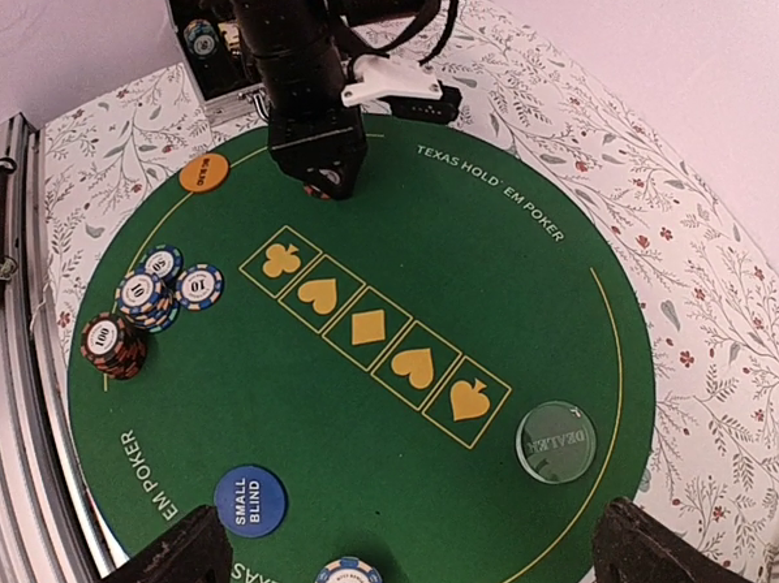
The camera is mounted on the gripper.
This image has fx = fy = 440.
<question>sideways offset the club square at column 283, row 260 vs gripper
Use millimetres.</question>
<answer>left 97 mm</answer>
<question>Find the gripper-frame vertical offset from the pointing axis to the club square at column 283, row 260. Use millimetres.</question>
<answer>down 26 mm</answer>
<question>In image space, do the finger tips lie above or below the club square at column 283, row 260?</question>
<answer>below</answer>
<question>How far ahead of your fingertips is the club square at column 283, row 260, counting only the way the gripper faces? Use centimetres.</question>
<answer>approximately 26.5 cm</answer>
